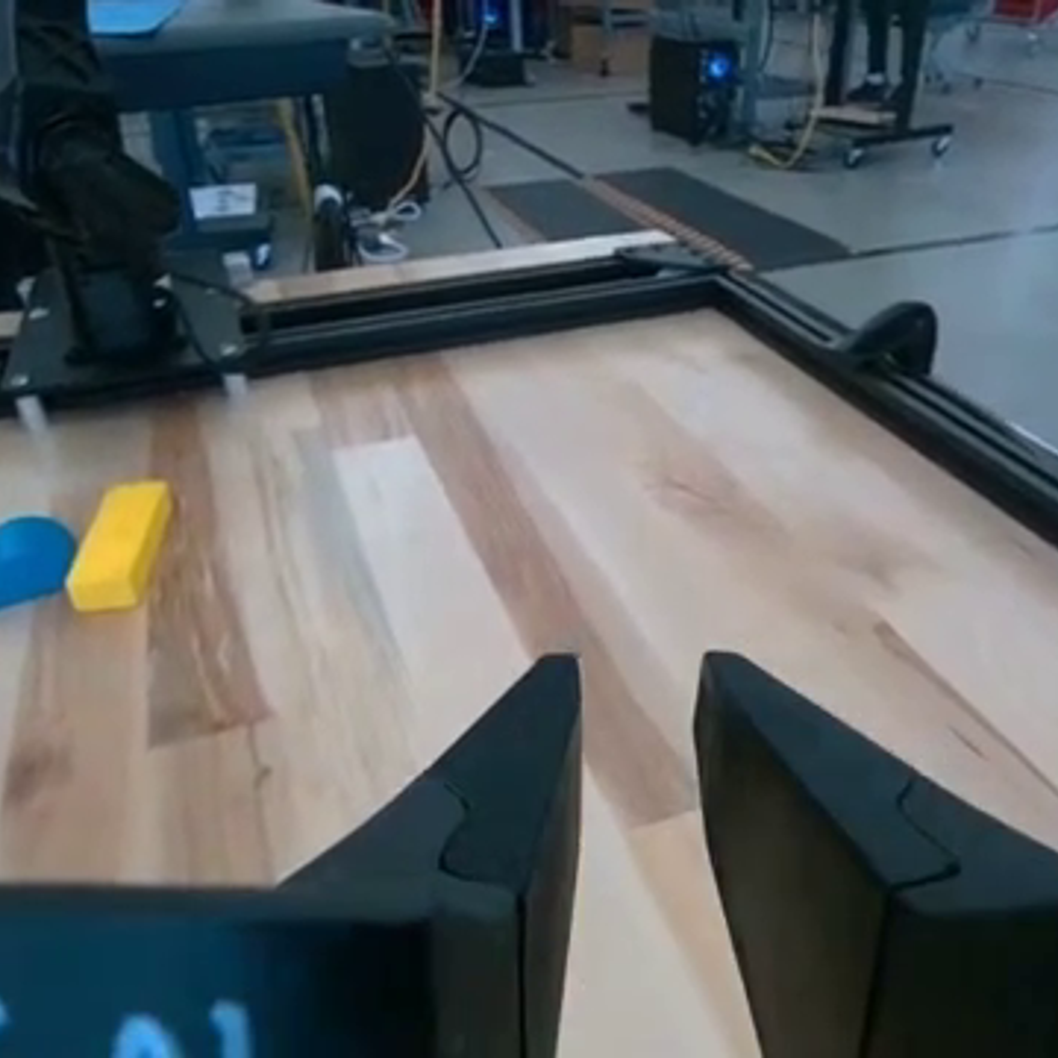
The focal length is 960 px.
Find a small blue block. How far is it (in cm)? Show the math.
Pixel: (24, 556)
Edges: (27, 518), (27, 601)
Size in pixels = 601 - 518 = 83 px
Physical size ≈ 3.5 cm
Depth = focal length × physical size / size in pixels = 960 × 3.5 / 83 = 40.5 cm
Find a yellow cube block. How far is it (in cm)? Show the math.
Pixel: (110, 577)
Edges: (86, 536), (157, 557)
Size in pixels = √((157 - 86)² + (557 - 536)²) = 74 px
Physical size ≈ 3.0 cm
Depth = focal length × physical size / size in pixels = 960 × 3.0 / 74 = 38.9 cm
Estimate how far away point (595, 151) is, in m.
4.875
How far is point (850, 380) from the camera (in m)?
0.520
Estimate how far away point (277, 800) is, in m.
0.294
